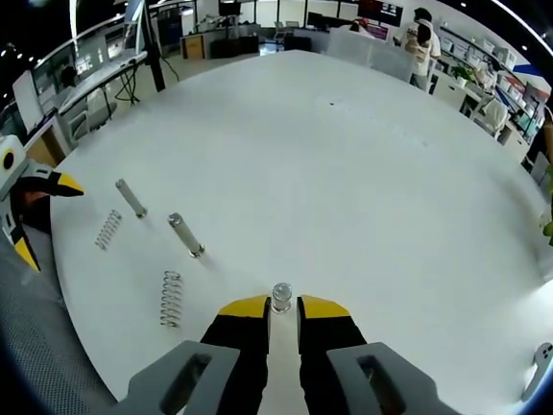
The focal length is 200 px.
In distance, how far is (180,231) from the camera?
14.7 centimetres

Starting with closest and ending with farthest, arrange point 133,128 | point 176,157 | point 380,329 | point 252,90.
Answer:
1. point 380,329
2. point 176,157
3. point 133,128
4. point 252,90

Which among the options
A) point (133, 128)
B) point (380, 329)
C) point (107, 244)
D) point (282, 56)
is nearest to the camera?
point (380, 329)

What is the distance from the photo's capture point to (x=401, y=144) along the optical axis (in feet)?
1.034

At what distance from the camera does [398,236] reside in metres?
0.199

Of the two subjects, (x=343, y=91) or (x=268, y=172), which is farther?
(x=343, y=91)

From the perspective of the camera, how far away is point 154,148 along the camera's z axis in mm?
296

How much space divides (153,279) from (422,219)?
0.321 meters

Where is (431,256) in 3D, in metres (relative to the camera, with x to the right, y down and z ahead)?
(0.181, 0.058, 0.181)

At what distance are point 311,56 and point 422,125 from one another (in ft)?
2.193

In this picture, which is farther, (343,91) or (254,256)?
(343,91)

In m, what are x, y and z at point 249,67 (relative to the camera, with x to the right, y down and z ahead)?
(-0.095, -0.487, 0.583)

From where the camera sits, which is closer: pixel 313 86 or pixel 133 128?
pixel 133 128

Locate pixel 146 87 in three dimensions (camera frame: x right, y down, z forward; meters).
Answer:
(-2.253, -2.074, 2.527)

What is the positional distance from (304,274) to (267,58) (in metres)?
0.869

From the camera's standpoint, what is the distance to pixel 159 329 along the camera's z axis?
0.450 feet

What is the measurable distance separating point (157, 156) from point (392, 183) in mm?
358

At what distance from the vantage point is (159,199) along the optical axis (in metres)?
0.227

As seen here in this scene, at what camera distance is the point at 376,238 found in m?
0.199

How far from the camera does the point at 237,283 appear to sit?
170 millimetres

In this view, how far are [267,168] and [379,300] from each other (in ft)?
0.664

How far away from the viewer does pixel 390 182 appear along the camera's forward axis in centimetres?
25.2

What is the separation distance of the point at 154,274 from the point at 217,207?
102mm
